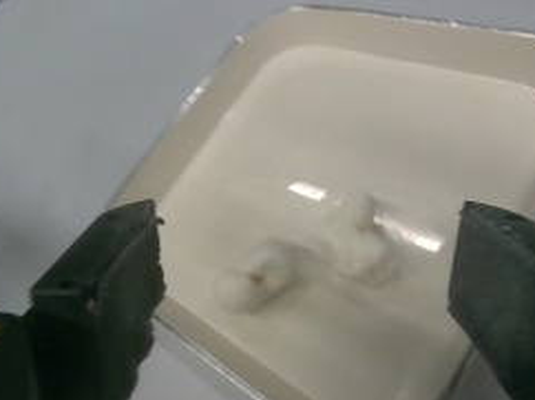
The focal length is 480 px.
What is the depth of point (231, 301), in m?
0.164
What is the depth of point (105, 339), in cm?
6.9
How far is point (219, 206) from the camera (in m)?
0.207
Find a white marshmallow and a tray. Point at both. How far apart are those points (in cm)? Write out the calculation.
White marshmallow: at (264, 272), depth ≈ 16.3 cm
Tray: at (412, 111), depth ≈ 19.1 cm
Offset in the image plane ≈ 8.5 cm
Depth offset = 19.1 − 16.3 = 2.8 cm
Distance = √(offset in the image plane² + depth offset²) = √(8.5² + 2.8²) = 8.9 cm
